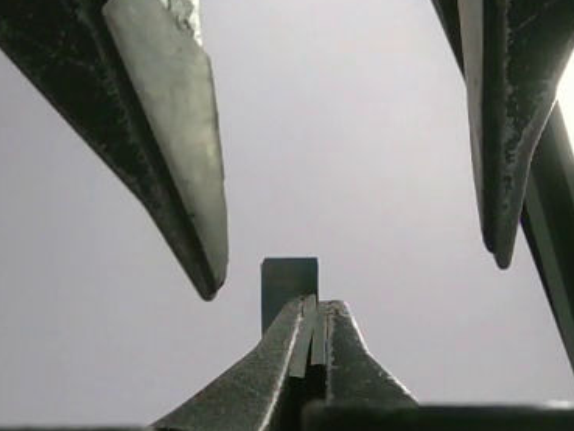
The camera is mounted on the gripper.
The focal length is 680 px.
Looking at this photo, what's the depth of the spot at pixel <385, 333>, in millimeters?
679 millimeters.

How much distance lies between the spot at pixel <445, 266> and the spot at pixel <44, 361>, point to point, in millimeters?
418 millimeters.

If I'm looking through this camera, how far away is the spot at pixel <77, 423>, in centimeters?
59.7 centimeters.

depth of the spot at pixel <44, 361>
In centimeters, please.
60.0 centimeters.

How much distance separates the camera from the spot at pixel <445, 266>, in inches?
29.2 inches.

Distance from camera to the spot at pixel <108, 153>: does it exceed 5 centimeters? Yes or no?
Yes.

